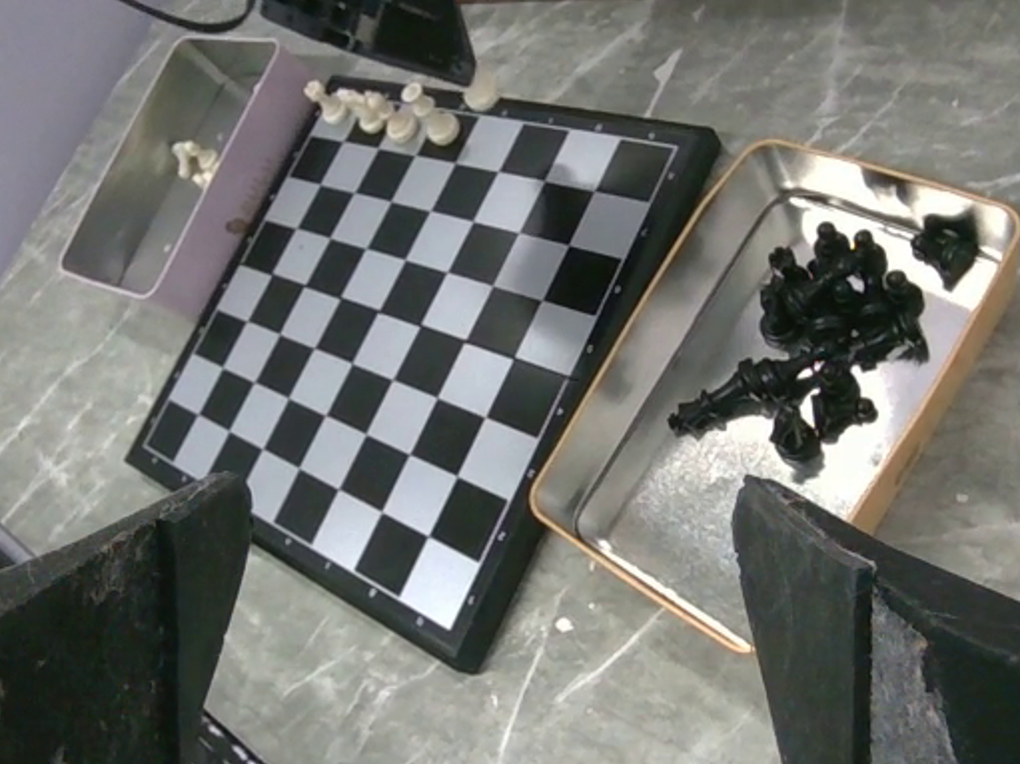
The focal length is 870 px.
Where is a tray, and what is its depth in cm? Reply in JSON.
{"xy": [633, 493], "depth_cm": 39.3}
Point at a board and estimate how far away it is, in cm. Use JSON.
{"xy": [440, 274], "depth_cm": 46.8}
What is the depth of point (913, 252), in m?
0.367
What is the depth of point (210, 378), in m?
0.524
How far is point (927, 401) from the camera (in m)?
0.302
